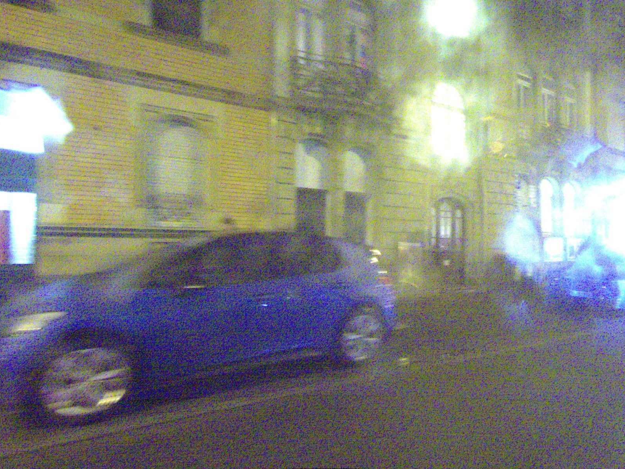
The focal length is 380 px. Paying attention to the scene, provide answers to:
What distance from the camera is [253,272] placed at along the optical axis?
3.88 m

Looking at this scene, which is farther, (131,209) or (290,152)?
(290,152)

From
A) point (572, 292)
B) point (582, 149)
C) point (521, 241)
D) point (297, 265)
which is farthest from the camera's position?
point (582, 149)

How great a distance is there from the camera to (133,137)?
6.88 meters

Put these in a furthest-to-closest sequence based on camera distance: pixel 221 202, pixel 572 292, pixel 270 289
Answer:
pixel 572 292 → pixel 221 202 → pixel 270 289

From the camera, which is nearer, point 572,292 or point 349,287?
point 349,287

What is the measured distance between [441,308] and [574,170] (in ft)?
31.5

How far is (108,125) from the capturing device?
21.9ft

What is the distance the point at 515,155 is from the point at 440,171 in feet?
10.7

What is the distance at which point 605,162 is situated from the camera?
1485 cm

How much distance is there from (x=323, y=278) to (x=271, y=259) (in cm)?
65

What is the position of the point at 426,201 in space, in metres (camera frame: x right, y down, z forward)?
(3.10, -0.86, 10.31)

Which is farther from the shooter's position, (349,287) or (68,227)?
(68,227)

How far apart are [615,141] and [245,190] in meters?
16.3

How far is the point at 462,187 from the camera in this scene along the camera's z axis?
1110 cm

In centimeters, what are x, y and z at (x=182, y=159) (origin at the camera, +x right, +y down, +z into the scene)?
(-248, -138, 748)

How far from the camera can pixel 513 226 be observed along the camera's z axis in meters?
12.1

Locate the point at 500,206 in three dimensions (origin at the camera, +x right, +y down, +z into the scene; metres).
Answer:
(5.78, -0.84, 11.61)

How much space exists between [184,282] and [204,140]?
187 inches

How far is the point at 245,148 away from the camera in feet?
25.8

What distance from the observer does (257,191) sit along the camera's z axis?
7.98m

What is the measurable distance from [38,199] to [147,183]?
1.63 meters

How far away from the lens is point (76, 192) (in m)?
6.48
